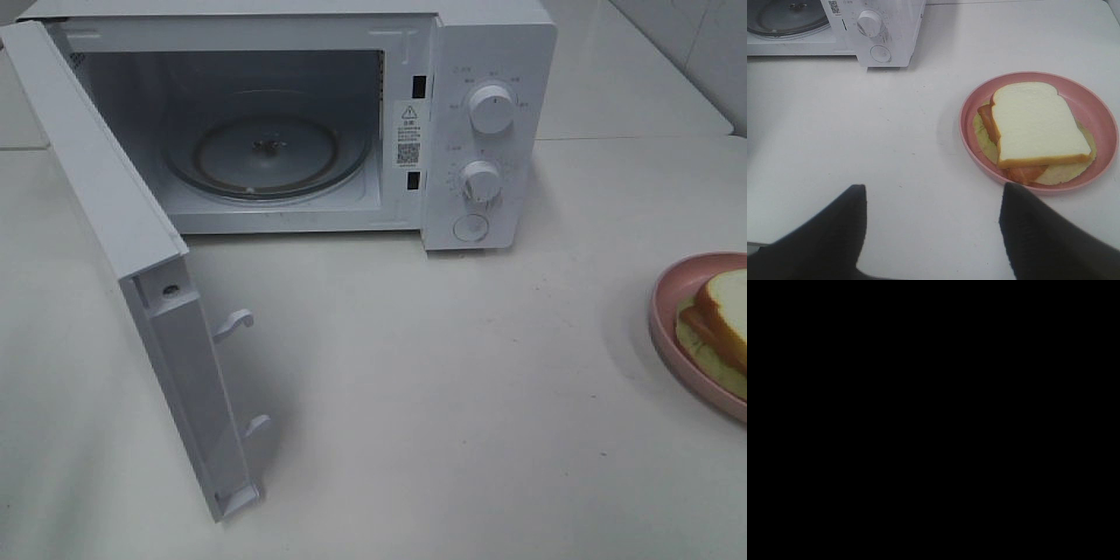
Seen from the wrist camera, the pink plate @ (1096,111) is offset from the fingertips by 238 mm right.
